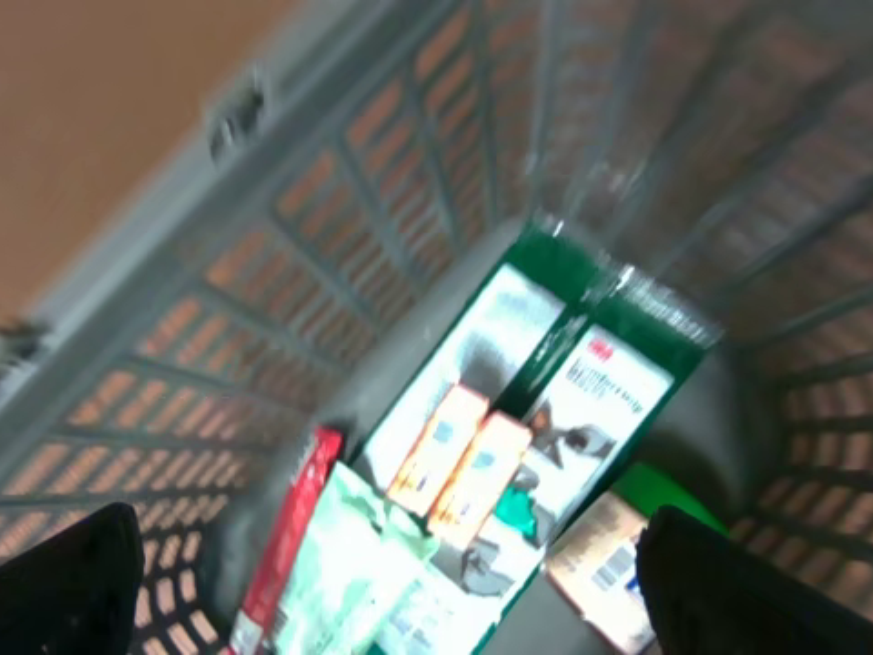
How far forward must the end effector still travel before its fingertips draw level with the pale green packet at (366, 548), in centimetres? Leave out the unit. 18.9
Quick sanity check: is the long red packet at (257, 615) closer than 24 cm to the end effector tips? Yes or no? no
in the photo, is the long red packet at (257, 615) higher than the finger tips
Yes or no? no
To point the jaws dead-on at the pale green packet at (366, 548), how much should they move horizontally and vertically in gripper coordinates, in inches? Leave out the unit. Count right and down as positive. -0.4, 8.0
